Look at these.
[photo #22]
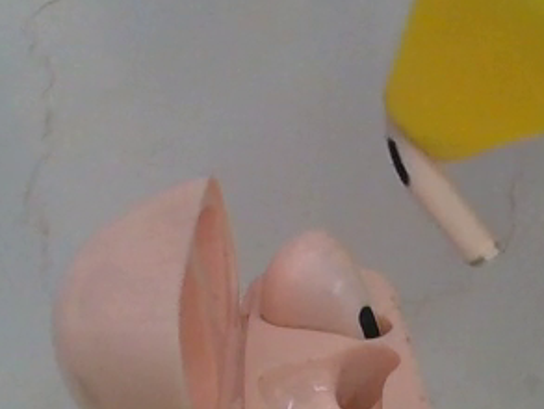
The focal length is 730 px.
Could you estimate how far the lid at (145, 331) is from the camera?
2.6 inches.
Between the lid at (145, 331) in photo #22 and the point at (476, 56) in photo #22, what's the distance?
2.1 inches.
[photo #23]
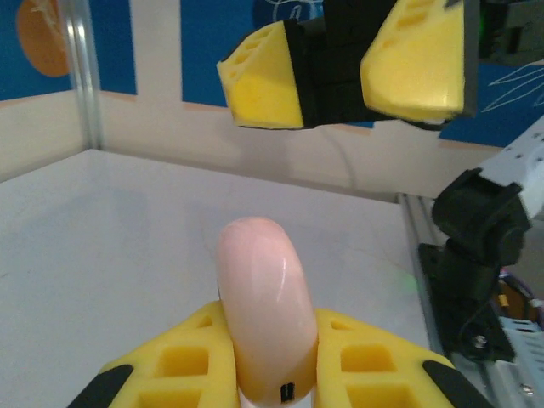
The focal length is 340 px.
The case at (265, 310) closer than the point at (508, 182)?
Yes.
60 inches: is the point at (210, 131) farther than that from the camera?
No.
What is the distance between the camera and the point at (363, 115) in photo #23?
7.7 inches.
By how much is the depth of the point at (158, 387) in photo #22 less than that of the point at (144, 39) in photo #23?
25.3 inches.
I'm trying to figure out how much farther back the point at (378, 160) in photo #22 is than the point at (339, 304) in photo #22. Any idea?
6.7 inches.
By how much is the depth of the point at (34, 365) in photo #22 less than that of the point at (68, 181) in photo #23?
16.2 inches.
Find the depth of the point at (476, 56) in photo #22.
3.6 inches.
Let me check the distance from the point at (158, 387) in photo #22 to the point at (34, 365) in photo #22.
6.1 inches.
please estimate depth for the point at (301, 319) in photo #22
3.5 inches.
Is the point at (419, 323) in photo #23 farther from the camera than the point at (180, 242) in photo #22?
Yes.
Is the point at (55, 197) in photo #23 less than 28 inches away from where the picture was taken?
Yes.
